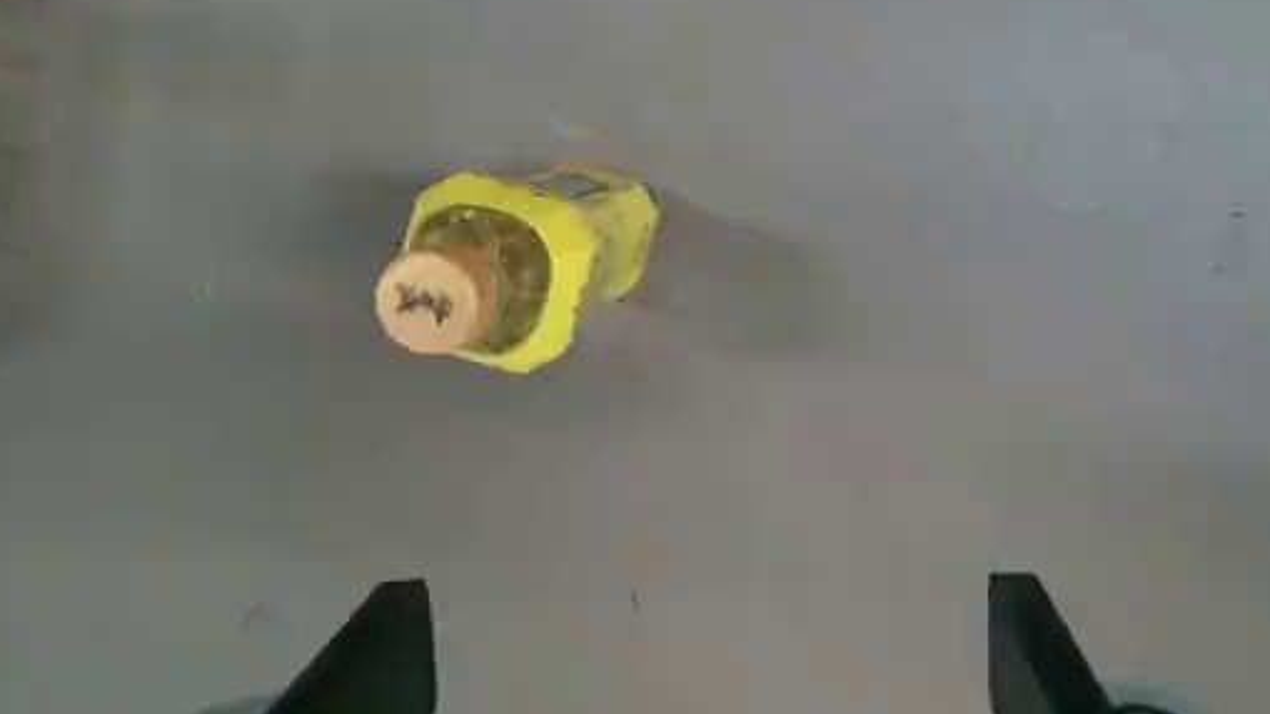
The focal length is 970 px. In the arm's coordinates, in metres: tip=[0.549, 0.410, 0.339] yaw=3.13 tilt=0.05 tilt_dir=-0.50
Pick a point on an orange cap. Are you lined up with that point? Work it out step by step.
Orange cap: pixel (440, 298)
Spot straight below the gripper: (784, 293)
Offset right in the picture: about -0.087 m
Offset up in the picture: about 0.031 m
Picture right, in the arm's axes = (cos(yaw), sin(yaw)) = (cos(3.13), sin(3.13)) = (-1.000, 0.012)
Picture up, in the arm's axes = (-sin(yaw), cos(yaw)) = (-0.012, -1.000)
Move = offset right * picture right + offset up * picture up = -0.087 * (-1.000, 0.012) + 0.031 * (-0.012, -1.000) = (0.087, -0.032) m
Target = tip + move = (0.549, 0.410) + (0.087, -0.032) = (0.636, 0.378) m
Distance to move = sqrt(0.087^2 + (-0.032)^2) = 0.093 m
Lined up (within 0.02 m)? 0.093 >= 0.02, so no
